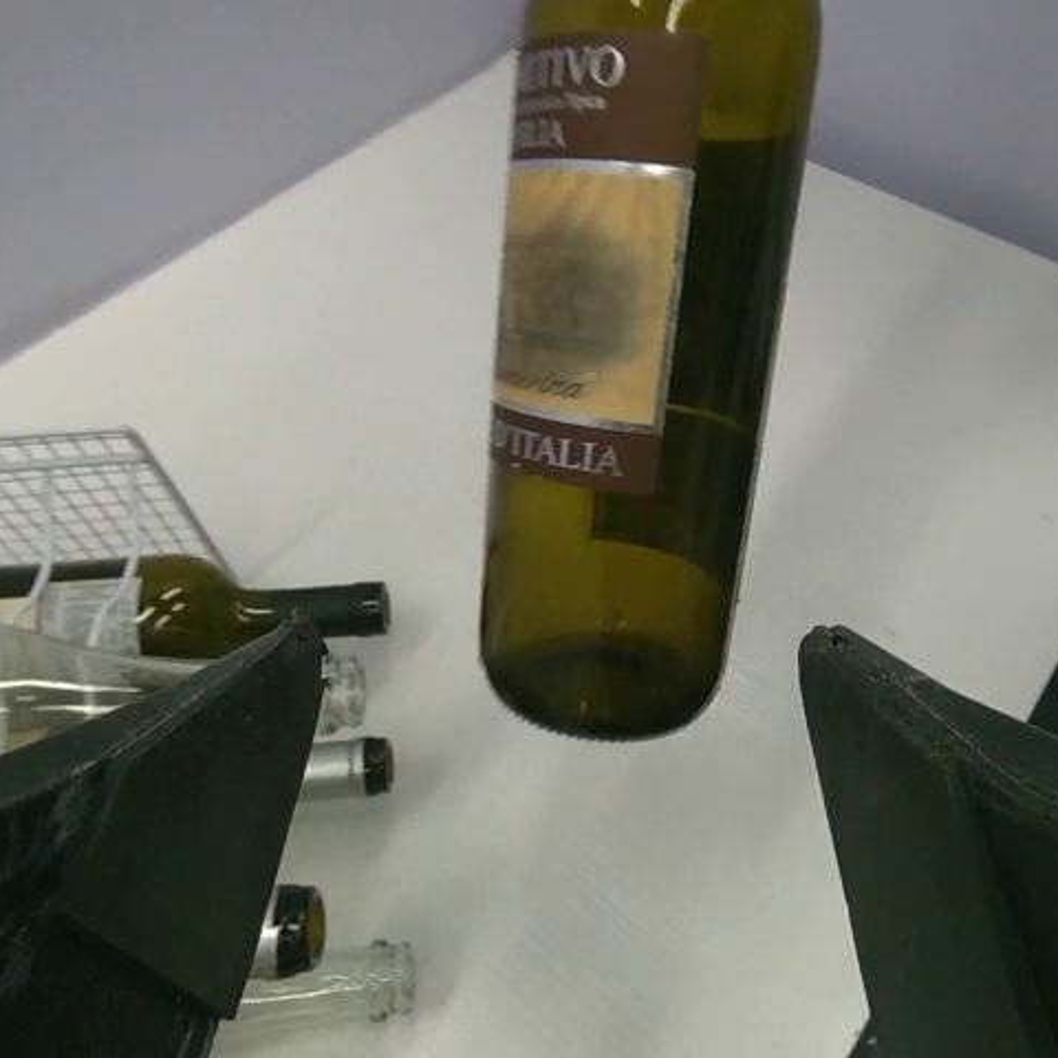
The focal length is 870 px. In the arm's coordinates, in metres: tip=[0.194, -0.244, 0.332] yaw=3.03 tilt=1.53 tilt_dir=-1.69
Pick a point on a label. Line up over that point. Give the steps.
Label: pixel (611, 98)
Where the gripper would land: (585, 991)
Error right in the image: about 0.009 m
Error up in the image: about 0.115 m
Image right, in the arm's axes = (cos(yaw), sin(yaw)) = (cos(3.03), sin(3.03)) = (-0.994, 0.111)
Image up, in the arm's axes = (-sin(yaw), cos(yaw)) = (-0.111, -0.994)
Move = error right * image right + error up * image up = 0.009 * (-0.994, 0.111) + 0.115 * (-0.111, -0.994) = (-0.022, -0.113) m
Goal = tip + move = (0.194, -0.244) + (-0.022, -0.113) = (0.172, -0.357) m
Distance to move = sqrt((-0.022)^2 + (-0.113)^2) = 0.115 m
Lined up already (within 0.02 m)? 0.115 >= 0.02, so no
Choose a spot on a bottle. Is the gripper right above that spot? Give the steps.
Bottle: pixel (662, 120)
Where the gripper would land: (585, 991)
Error right in the image: about 0.020 m
Error up in the image: about 0.110 m
Image right, in the arm's axes = (cos(yaw), sin(yaw)) = (cos(3.03), sin(3.03)) = (-0.994, 0.111)
Image up, in the arm's axes = (-sin(yaw), cos(yaw)) = (-0.111, -0.994)
Move = error right * image right + error up * image up = 0.020 * (-0.994, 0.111) + 0.110 * (-0.111, -0.994) = (-0.032, -0.107) m
Goal = tip + move = (0.194, -0.244) + (-0.032, -0.107) = (0.162, -0.351) m
Distance to move = sqrt((-0.032)^2 + (-0.107)^2) = 0.112 m
Lined up (within 0.02 m)? 0.112 >= 0.02, so no
